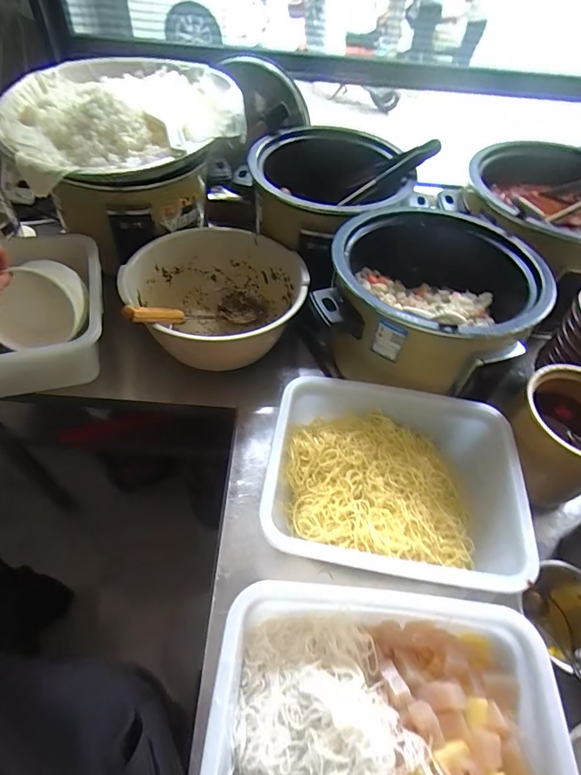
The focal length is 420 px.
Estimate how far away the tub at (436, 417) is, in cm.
60.0
